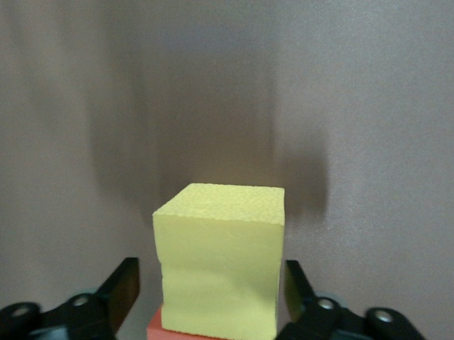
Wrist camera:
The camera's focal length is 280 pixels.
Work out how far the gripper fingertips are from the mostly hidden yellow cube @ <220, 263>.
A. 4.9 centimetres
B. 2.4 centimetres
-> A
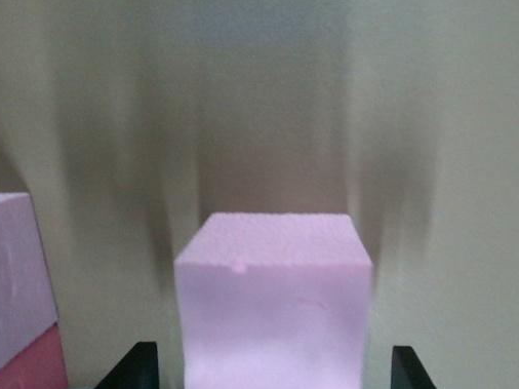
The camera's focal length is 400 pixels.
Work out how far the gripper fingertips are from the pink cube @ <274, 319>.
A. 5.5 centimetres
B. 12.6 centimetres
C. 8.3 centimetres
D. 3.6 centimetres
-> A
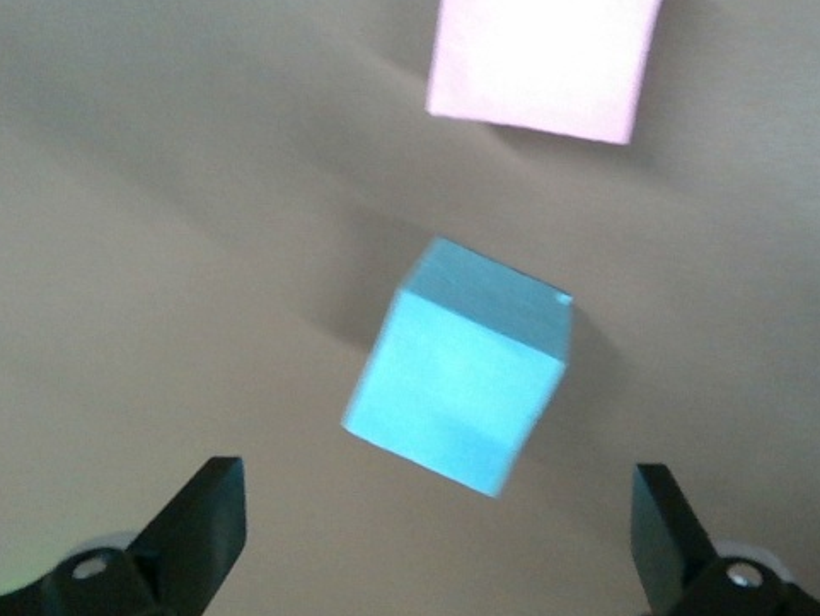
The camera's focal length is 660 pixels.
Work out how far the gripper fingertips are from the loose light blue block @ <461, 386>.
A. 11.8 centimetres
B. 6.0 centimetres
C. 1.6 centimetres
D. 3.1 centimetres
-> B
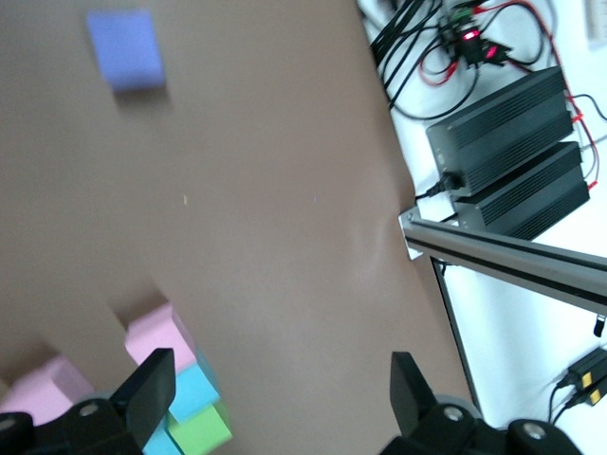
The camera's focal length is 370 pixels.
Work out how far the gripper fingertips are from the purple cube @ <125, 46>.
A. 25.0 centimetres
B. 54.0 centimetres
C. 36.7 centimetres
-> C
